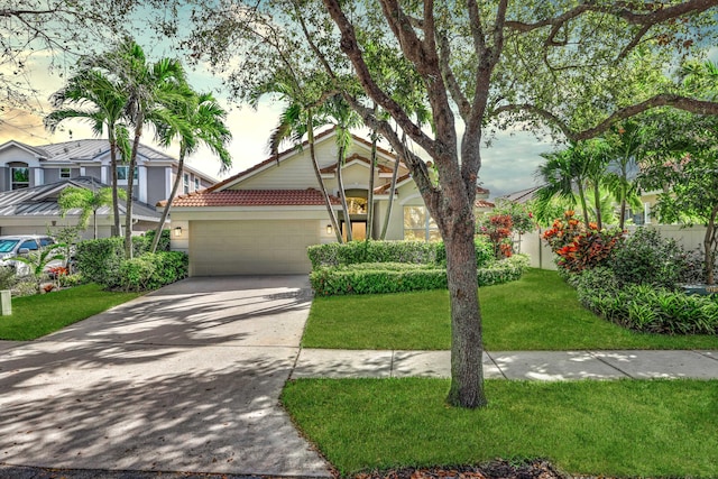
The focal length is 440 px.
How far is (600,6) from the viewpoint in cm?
622

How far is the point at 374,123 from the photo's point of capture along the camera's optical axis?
15.3 ft

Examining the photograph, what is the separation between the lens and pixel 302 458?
11.9ft

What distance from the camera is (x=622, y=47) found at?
25.4ft

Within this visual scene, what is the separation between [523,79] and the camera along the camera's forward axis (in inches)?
328

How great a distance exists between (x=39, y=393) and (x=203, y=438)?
2.54m

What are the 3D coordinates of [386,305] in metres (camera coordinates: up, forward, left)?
(-1.50, 10.06, -0.62)

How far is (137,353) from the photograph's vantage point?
677cm

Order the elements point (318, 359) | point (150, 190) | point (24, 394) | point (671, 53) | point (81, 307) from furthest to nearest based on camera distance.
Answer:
1. point (150, 190)
2. point (81, 307)
3. point (671, 53)
4. point (318, 359)
5. point (24, 394)

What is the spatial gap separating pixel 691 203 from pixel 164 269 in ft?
48.0

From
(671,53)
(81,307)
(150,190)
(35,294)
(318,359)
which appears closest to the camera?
(318,359)

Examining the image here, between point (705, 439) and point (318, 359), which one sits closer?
point (705, 439)

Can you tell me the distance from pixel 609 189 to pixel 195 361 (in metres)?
11.5

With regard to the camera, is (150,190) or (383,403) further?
(150,190)

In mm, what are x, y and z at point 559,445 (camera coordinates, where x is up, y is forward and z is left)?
(-1717, 3689, -1666)

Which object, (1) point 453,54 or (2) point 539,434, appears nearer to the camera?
(2) point 539,434

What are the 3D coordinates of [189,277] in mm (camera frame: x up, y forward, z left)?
(-1468, 17062, 6539)

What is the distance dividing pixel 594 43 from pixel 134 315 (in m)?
10.7

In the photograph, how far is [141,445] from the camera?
3.81 m

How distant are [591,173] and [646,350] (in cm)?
666

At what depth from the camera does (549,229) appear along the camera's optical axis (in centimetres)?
1409

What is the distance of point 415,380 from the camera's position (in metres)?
5.30

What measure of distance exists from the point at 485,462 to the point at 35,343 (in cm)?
755
